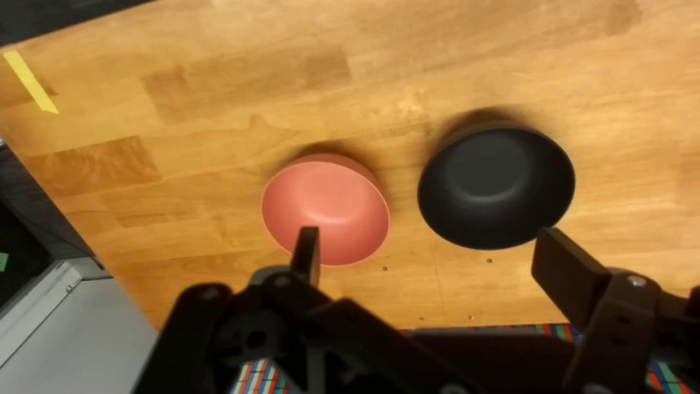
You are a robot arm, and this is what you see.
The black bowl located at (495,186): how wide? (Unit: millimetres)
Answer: 174 millimetres
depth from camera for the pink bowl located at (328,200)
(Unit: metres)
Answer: 0.576 metres
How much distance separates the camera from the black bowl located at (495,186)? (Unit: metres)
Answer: 0.523 metres
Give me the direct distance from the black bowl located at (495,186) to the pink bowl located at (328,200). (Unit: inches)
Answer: 8.9 inches
